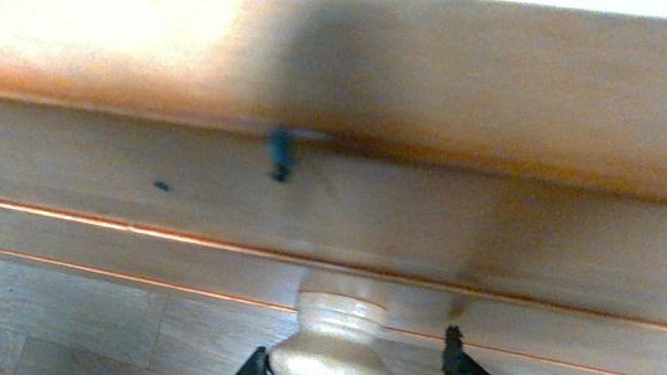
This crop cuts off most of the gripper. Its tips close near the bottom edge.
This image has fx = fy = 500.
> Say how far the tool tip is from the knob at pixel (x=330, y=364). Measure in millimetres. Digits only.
11
